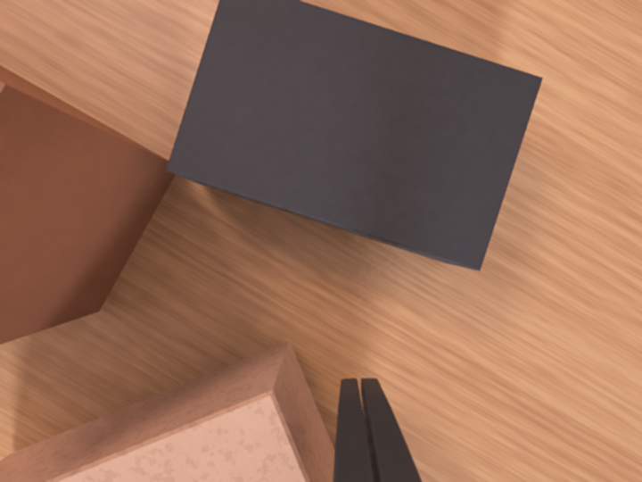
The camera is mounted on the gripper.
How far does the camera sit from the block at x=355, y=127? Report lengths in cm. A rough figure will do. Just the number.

11

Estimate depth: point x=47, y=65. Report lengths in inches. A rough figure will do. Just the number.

6

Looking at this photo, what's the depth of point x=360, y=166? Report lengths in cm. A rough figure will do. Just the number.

11

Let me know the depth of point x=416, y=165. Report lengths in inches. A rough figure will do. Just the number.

4

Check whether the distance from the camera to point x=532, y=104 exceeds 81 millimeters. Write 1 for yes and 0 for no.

1

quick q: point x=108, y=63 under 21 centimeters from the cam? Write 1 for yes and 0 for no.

1

